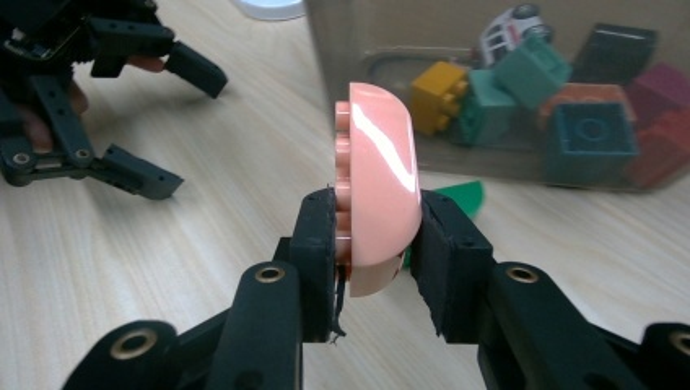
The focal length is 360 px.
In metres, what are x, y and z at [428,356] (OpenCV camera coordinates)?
(0.037, 0.071, 0.154)

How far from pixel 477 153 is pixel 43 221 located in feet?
0.82

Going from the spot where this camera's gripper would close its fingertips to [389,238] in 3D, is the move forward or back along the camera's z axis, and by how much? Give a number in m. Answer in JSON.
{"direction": "back", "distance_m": 0.025}

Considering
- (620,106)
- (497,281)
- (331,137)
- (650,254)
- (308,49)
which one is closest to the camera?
(497,281)

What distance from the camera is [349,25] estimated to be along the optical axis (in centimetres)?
14.0

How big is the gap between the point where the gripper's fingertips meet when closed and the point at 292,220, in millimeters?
94

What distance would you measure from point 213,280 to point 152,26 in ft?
0.55

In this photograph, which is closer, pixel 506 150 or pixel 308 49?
pixel 506 150

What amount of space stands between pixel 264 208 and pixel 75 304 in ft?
0.34

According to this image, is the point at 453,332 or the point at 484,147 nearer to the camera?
the point at 453,332

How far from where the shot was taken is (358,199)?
0.09m

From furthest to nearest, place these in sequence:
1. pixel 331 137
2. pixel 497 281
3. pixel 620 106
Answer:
pixel 331 137 → pixel 620 106 → pixel 497 281

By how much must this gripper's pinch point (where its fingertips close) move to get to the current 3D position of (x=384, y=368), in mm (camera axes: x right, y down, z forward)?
(9, 68, 40)

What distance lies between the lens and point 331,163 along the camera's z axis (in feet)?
0.72

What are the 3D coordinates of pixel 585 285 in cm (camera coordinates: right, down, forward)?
(11.6, 4.4, 16.9)

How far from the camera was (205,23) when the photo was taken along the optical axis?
329 mm

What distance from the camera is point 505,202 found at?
19.8 centimetres

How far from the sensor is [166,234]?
0.20m

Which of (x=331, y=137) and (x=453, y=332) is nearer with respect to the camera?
(x=453, y=332)

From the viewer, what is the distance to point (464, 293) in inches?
2.92

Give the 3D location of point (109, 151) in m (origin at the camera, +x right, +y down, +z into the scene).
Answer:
(-0.120, -0.022, 0.180)

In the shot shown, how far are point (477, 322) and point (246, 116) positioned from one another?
218 millimetres

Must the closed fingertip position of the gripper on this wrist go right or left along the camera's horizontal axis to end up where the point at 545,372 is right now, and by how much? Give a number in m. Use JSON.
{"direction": "right", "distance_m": 0.018}

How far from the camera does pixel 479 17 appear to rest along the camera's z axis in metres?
0.13

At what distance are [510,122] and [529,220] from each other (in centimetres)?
5.8

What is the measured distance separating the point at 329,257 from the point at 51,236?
20.5 cm

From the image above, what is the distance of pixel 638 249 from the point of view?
0.18 m
